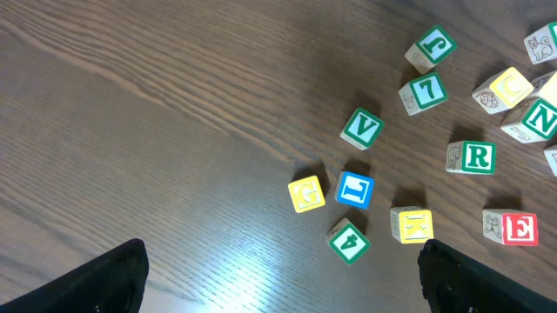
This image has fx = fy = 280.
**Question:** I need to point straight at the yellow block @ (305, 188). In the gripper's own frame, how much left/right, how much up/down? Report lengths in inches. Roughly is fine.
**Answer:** 1 in to the right, then 3 in down

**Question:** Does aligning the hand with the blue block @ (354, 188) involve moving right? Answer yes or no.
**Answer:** yes

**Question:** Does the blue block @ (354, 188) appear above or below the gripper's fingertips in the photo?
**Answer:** above

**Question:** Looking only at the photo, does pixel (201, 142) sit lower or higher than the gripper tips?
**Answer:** higher

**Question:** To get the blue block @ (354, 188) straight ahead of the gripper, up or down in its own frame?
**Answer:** down

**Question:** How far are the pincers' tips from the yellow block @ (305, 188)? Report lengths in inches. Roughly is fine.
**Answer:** 7 in

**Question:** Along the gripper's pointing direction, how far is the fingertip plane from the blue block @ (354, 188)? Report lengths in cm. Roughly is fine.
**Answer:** 16 cm

